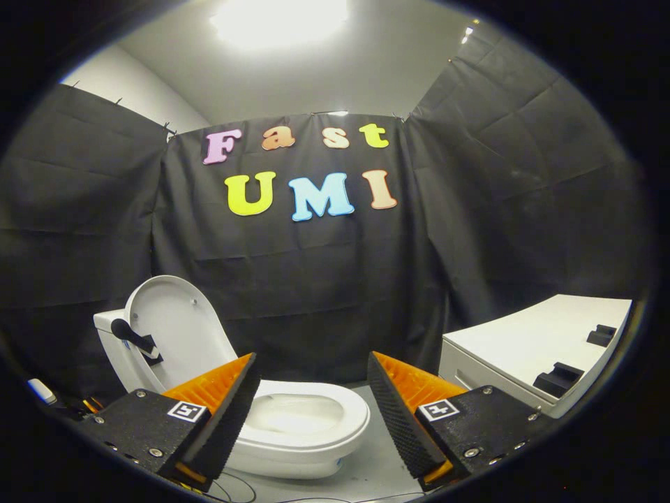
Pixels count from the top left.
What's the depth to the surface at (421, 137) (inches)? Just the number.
48.5
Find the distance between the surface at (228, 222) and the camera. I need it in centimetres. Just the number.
114.4
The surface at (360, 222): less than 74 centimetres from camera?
No
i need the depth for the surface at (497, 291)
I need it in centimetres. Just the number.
80.9
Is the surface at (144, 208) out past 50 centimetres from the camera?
Yes
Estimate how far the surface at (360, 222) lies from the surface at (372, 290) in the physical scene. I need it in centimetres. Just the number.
42.8
